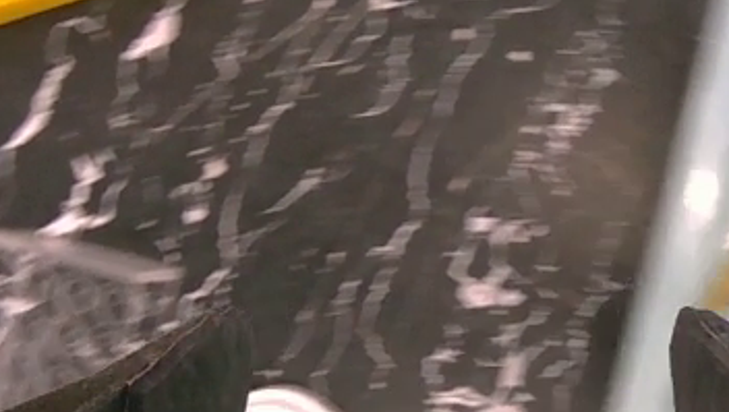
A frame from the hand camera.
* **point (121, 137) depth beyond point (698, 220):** 21.3 cm
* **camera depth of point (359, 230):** 40.0 cm
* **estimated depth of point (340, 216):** 40.3 cm
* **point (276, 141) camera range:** 41.3 cm
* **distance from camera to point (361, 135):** 40.2 cm
